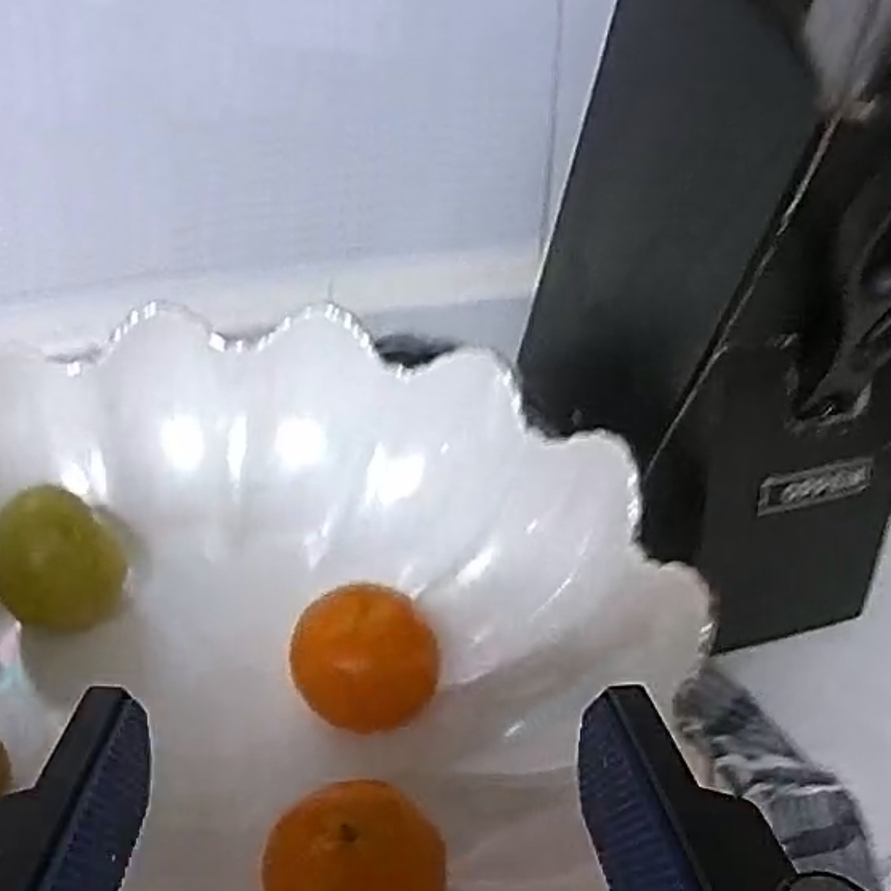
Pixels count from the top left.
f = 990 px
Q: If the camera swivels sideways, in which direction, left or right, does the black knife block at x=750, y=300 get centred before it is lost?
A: right
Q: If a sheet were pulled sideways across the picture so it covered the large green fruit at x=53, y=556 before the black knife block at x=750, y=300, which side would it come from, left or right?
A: left
